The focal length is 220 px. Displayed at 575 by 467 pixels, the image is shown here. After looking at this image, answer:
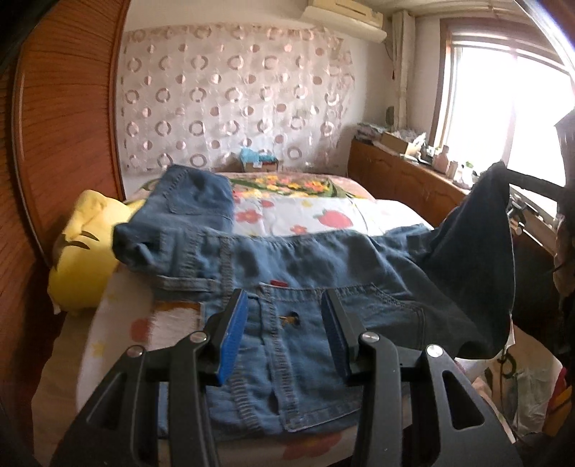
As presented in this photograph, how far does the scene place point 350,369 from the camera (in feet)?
0.208

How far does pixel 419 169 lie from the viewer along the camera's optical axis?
4.594 ft

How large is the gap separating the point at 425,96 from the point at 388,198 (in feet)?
3.761

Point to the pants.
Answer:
[306, 287]

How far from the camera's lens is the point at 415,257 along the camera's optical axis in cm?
29.6

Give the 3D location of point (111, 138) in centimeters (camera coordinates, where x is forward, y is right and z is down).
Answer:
(78.5, -89.0, -51.4)

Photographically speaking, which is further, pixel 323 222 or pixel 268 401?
pixel 323 222

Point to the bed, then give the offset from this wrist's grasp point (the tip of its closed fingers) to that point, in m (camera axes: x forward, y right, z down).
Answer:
(323, 212), offset (0.343, 0.083, -0.092)

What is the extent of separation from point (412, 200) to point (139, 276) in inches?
70.04

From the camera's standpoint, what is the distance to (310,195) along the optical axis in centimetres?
126.1

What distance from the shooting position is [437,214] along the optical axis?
129.2cm

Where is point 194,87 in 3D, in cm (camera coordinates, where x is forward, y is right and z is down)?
(146.9, -78.4, -130.9)

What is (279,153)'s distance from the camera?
204.9cm

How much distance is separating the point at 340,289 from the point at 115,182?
48.61 inches

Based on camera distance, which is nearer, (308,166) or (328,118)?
(328,118)

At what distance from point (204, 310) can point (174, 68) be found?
2.087m

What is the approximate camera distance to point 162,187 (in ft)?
1.193

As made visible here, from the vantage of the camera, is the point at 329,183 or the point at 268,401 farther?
the point at 329,183

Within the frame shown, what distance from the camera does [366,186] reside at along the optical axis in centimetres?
206.6
